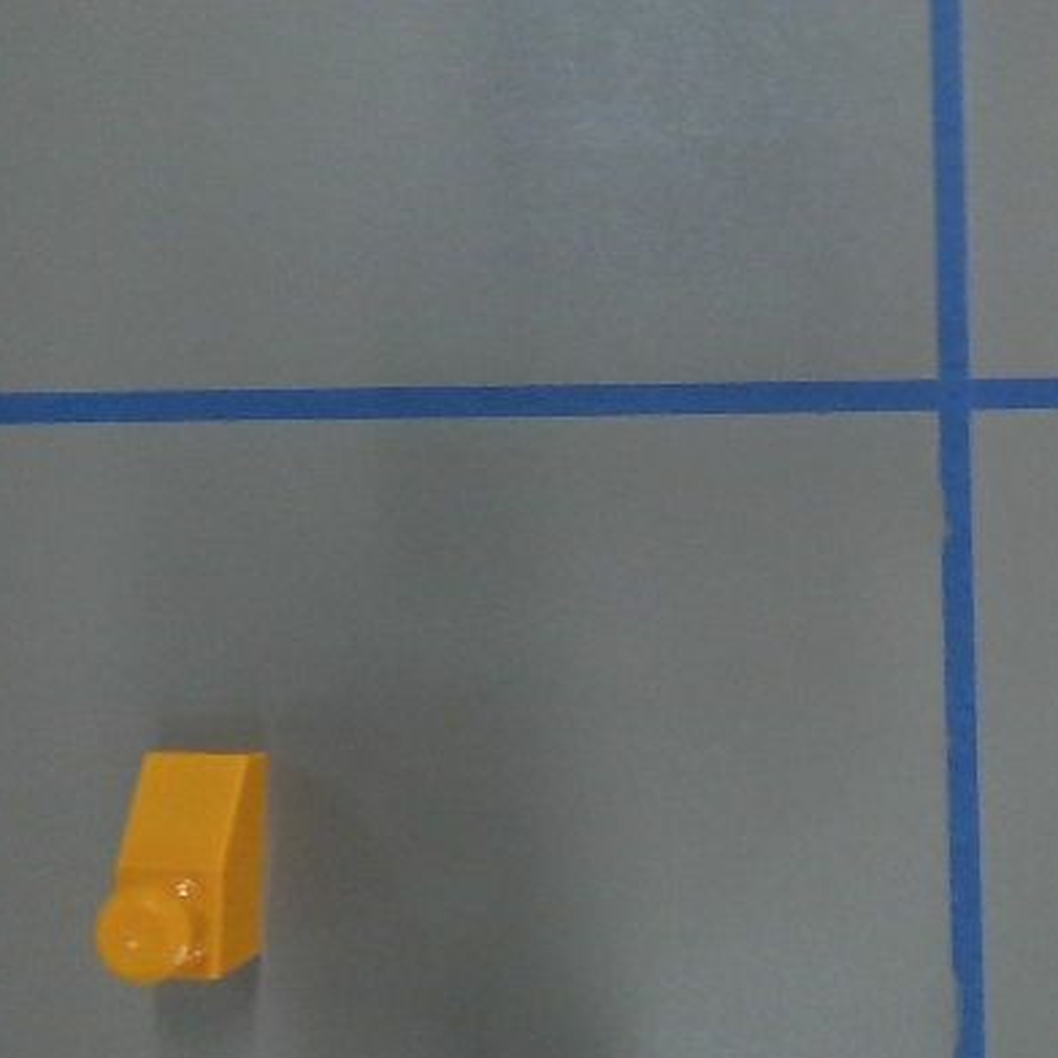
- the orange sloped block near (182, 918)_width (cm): 4.3
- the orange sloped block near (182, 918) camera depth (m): 0.341
